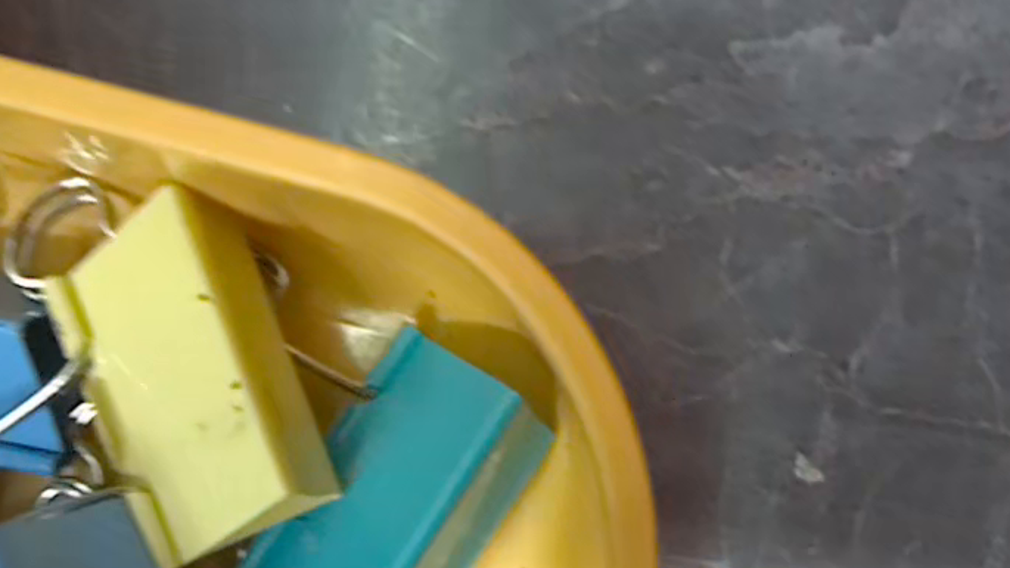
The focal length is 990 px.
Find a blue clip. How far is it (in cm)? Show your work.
Location: (441, 449)
Edges: (341, 480), (471, 567)
Span in pixels = √((471 − 341)² + (567 − 480)²) = 156 px
Real span ≈ 2.6 cm
Depth = focal length × real span ÷ span in pixels = 990 × 2.6 ÷ 156 = 16.5 cm
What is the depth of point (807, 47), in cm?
18.5
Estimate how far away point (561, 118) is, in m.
0.188
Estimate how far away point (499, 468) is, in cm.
16.6
